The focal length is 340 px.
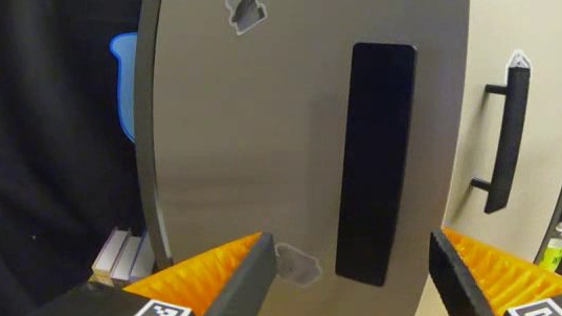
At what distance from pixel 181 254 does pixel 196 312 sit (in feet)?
0.943

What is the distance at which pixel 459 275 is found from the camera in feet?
0.339

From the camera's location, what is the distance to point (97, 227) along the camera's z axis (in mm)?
888

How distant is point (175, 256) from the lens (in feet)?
1.221

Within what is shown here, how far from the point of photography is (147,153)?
12.98 inches

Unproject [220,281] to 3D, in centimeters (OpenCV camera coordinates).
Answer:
(-2.5, 5.4, 11.9)

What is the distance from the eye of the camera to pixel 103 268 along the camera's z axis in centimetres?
49.4

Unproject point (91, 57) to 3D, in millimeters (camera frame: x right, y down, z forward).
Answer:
(-503, -250, 732)

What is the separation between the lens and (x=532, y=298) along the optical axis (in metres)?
0.076

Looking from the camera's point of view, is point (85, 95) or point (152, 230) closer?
point (152, 230)

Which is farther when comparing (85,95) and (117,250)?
(85,95)

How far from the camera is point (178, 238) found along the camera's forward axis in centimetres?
35.1

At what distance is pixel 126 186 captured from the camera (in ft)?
2.896

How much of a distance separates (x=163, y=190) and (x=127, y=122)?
578mm

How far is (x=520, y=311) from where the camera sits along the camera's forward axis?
69 millimetres

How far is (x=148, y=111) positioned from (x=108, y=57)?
22.86 inches

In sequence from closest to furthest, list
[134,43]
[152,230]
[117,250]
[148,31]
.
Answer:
[148,31] < [152,230] < [117,250] < [134,43]

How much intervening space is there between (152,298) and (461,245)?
0.122 metres

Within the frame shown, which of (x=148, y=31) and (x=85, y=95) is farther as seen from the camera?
(x=85, y=95)

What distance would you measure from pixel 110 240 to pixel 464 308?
0.650 metres

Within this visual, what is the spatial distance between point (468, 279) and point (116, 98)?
876mm

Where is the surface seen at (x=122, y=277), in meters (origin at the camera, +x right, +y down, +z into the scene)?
(-0.269, 0.239, 0.485)

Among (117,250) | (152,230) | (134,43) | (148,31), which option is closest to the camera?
(148,31)
